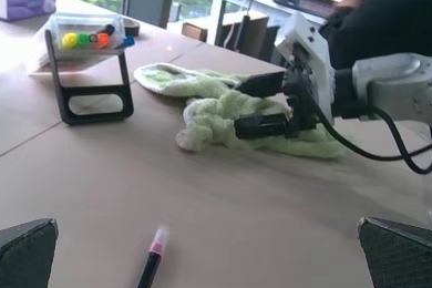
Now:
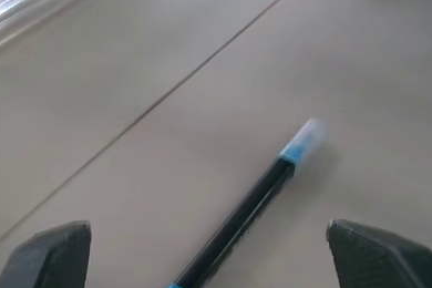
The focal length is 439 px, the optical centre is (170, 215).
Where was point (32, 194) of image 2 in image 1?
out of view
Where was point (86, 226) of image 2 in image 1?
on the gripper
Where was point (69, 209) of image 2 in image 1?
out of view
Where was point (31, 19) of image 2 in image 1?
out of view
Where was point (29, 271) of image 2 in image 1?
on the gripper
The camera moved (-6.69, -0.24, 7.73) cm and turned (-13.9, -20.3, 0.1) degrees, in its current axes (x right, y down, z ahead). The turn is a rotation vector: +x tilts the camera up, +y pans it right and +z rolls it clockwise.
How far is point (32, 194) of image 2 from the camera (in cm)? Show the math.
Match in image 1: out of view, so can't triangulate
Estimated depth ≈ 20.6 cm
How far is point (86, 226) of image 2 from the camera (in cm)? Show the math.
Match in image 1: it moves with the camera, so can't triangulate
Estimated depth ≈ 9.9 cm
